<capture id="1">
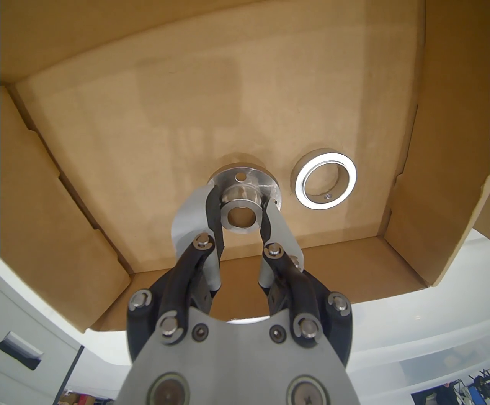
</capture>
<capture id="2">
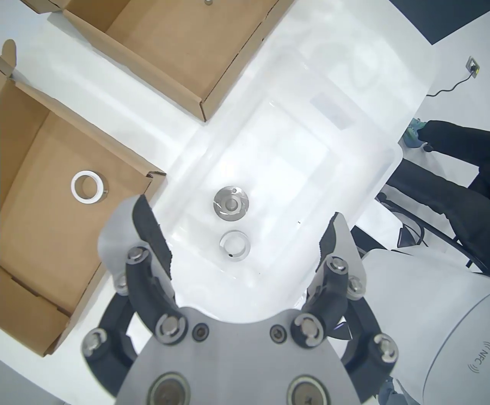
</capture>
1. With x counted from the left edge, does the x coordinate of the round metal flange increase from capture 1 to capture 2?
No.
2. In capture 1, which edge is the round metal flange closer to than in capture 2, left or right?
Right.
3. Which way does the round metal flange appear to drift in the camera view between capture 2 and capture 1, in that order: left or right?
Right.
